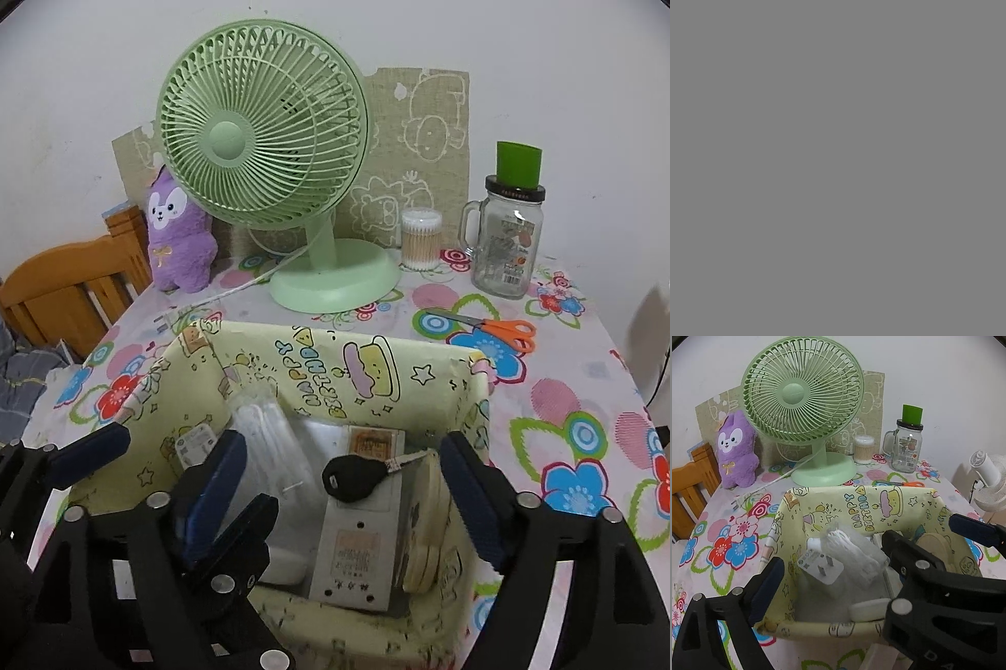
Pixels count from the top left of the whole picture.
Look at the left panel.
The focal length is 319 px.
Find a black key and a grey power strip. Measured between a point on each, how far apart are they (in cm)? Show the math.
Black key: pixel (352, 477), depth ≈ 17.9 cm
Grey power strip: pixel (358, 547), depth ≈ 15.4 cm
Offset across the image ≈ 3.5 cm
Depth offset = 17.9 − 15.4 = 2.5 cm
Total distance = √(offset across the image² + depth offset²) = √(3.5² + 2.5²) = 4.3 cm
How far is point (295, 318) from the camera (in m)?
0.366
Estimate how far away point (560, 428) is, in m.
0.218
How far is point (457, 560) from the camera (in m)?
0.091
